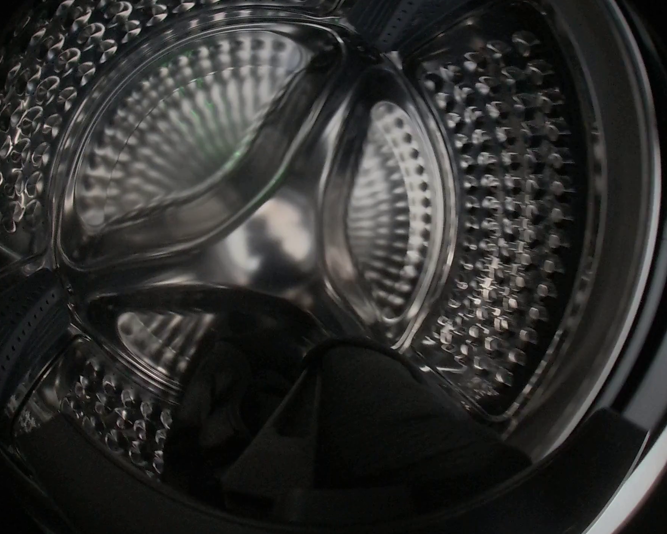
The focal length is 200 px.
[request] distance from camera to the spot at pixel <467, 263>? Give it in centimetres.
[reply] 24.0 centimetres
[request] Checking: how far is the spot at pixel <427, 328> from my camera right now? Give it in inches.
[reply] 11.1 inches
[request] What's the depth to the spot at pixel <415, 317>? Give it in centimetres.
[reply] 29.0 centimetres
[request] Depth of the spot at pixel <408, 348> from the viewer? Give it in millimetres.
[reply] 290 millimetres
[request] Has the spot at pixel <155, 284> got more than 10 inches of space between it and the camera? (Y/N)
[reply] N
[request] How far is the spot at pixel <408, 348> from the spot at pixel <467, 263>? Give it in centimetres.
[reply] 15.8 centimetres
